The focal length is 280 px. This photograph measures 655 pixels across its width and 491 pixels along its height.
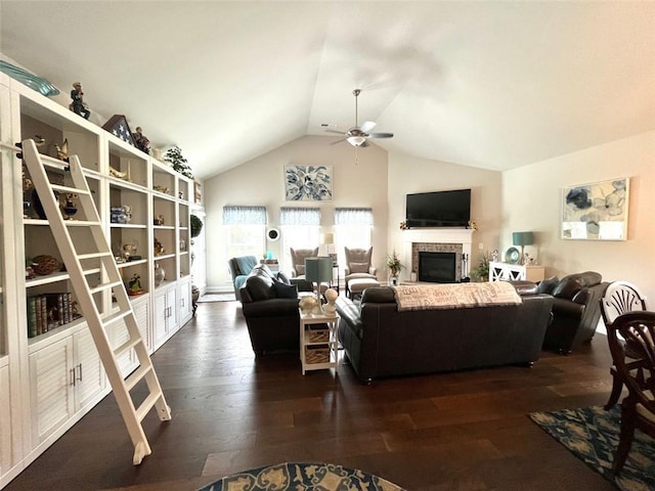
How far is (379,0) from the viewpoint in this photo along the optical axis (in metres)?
2.79

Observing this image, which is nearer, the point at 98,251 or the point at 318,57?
the point at 98,251

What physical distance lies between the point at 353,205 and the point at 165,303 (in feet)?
16.4

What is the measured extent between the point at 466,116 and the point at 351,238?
12.4 feet

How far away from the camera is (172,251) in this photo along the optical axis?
410 centimetres

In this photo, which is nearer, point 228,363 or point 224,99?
point 228,363

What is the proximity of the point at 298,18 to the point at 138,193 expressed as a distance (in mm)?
2537

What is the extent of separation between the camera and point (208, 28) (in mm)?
2508

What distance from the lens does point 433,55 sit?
3621 millimetres

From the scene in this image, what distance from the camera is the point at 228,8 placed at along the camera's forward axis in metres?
2.39

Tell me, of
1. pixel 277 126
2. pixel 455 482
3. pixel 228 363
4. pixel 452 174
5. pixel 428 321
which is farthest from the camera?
pixel 452 174

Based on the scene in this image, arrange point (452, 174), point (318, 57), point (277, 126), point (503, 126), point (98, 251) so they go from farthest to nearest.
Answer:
point (452, 174) → point (277, 126) → point (503, 126) → point (318, 57) → point (98, 251)

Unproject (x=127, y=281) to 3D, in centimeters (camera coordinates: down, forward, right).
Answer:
(41, 320, -226)

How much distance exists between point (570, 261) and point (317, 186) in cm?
527

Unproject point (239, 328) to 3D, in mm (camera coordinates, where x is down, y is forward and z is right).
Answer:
(1244, 4223, -1305)

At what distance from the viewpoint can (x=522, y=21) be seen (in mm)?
2771

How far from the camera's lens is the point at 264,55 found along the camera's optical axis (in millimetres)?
3186

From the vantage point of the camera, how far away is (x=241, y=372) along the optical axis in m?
2.85

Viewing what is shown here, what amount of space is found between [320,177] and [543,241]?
4896mm

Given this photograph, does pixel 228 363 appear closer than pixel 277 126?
Yes

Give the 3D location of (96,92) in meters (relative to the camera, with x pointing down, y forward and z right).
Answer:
(-1.45, 2.69, -2.19)

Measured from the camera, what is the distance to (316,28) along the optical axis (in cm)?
308

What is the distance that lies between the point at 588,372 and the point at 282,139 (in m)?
6.51
